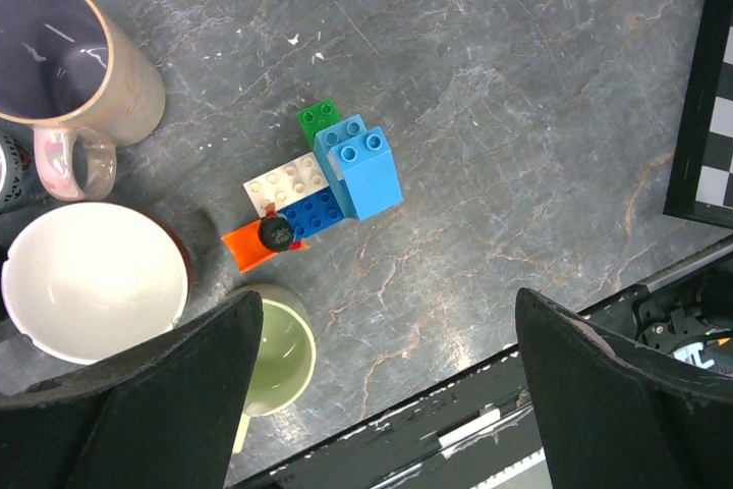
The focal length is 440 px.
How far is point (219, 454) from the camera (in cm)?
11.2
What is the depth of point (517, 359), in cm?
45.8
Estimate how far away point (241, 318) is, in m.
0.129
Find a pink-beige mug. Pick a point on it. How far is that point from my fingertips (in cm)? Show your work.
Where the fingertips would meet: at (387, 301), depth: about 14.9 cm
Pink-beige mug: at (51, 68), depth: about 32.7 cm
Forward = object depth - fingertip depth = 32.7 - 14.9 = 17.8 cm
Right of the fingertips: about -25.5 cm
Down from the fingertips: about -15.2 cm
Straight-line distance = sqrt(forward^2 + right^2 + down^2) = sqrt(17.8^2 + (-25.5)^2 + (-15.2)^2) = 34.6 cm
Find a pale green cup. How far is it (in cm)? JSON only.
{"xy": [282, 374], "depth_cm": 35.9}
